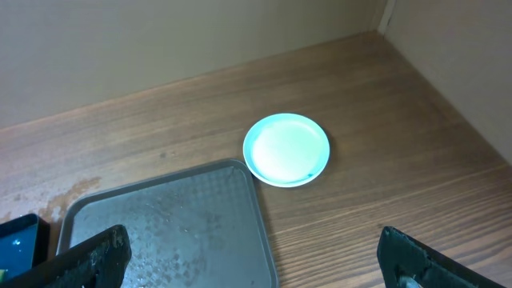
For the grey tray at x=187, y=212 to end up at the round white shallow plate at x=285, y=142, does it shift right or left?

Right

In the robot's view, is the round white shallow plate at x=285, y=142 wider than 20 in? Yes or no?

No

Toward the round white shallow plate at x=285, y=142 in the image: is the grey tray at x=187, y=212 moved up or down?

Up

